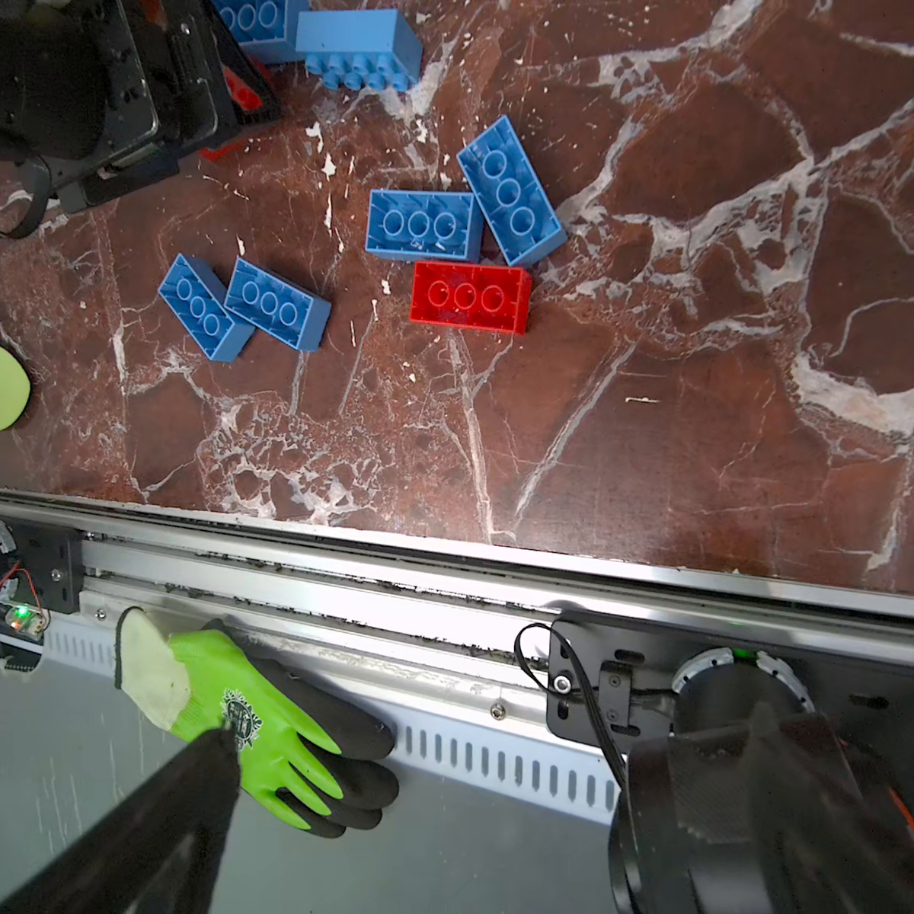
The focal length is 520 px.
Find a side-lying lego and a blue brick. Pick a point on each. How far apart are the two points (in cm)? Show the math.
Side-lying lego: at (468, 296), depth ~ 28.8 cm
Blue brick: at (524, 223), depth ~ 27.5 cm
Difference across the image ~ 4.5 cm
Depth difference = 28.8 - 27.5 = 1.3 cm
Distance = sqrt(difference across the image**2 + depth difference**2) = sqrt(4.5**2 + 1.3**2) = 4.7 cm
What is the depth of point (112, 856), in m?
0.07
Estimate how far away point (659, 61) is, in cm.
25.8
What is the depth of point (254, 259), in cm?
35.4
